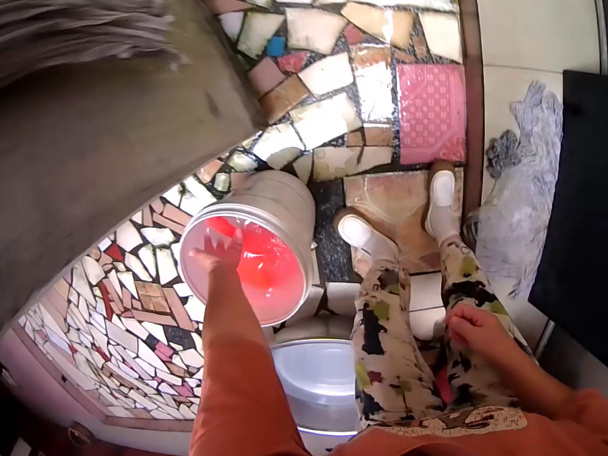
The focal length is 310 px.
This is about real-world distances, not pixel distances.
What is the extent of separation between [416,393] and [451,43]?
2.868 feet

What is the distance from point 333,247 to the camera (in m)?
0.999

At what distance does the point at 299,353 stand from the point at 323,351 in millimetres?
119

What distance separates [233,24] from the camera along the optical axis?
727 mm

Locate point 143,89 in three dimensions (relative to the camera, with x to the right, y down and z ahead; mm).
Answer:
(-174, -139, 265)

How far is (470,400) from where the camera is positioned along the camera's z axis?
17.40 inches

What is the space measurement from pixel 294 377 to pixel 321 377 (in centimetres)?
14.9

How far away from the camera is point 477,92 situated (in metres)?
0.651

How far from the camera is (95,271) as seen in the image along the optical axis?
4.108ft

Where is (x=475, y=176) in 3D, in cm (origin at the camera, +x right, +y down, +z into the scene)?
(48.7, -14.2, 76.4)

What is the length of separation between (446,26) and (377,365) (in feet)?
2.884

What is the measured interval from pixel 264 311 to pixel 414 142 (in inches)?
24.75

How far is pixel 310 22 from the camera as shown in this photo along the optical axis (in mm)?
708

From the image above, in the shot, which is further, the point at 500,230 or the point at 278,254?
the point at 500,230

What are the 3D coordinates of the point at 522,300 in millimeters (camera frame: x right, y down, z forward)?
(786, 287, 885)

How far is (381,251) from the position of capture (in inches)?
35.19

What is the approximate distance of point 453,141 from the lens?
2.621 feet

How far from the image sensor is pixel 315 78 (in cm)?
78.1

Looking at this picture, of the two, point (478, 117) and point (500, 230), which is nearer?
point (478, 117)

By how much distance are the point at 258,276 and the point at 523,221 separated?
78.6 centimetres
